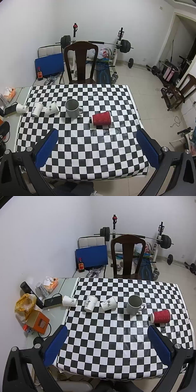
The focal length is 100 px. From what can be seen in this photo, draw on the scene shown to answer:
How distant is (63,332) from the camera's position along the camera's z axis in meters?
0.100

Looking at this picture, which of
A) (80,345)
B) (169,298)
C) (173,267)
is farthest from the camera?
(173,267)

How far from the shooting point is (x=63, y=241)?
0.909 metres

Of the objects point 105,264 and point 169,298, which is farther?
point 105,264

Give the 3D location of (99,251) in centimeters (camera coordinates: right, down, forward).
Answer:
(1.6, -58.4, 125.7)

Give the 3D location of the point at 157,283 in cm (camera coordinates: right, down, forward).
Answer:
(49.4, -9.1, 69.2)

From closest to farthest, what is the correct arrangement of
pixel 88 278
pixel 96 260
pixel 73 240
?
pixel 88 278 < pixel 73 240 < pixel 96 260

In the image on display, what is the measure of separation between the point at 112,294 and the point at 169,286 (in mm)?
502

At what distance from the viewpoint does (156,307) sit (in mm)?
564

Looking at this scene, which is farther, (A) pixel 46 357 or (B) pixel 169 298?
(B) pixel 169 298

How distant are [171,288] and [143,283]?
26.1 cm

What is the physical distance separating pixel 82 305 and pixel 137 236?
5.876 feet

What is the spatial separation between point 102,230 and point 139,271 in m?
1.064

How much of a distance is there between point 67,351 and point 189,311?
77.00 inches

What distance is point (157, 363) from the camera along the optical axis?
35.0 centimetres

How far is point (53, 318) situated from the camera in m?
0.604

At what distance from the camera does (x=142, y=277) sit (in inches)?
62.72

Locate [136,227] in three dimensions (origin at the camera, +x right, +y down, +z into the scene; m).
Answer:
(0.824, -1.497, 1.660)

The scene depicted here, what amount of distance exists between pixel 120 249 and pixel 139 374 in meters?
2.468

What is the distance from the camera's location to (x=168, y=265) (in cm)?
199.3

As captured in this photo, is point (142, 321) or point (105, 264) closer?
point (142, 321)

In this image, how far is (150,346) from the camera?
1.379 ft

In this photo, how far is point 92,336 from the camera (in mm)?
505
